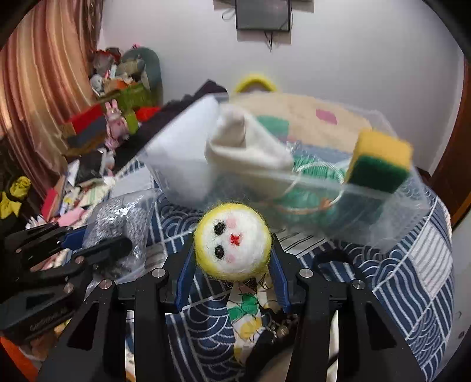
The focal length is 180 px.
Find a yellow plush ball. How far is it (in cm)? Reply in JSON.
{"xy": [232, 238], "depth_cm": 9.5}
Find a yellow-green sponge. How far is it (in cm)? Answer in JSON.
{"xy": [381, 159], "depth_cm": 7.7}
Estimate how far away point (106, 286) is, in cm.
6.1
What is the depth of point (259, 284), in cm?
11.8
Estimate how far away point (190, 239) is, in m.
0.11
